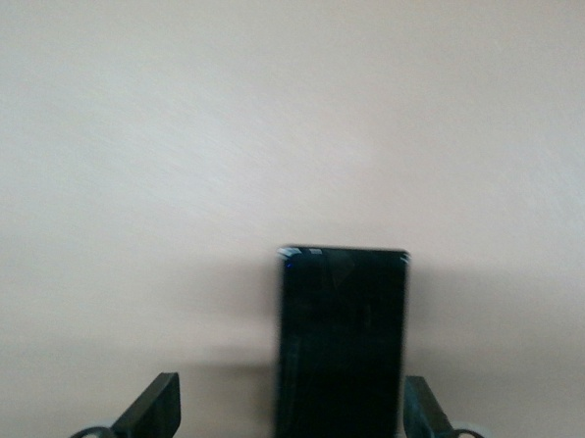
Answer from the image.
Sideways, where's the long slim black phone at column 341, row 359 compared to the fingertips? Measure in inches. Right 0.8 inches.
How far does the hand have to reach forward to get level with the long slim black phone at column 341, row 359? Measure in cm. About 0.7 centimeters.
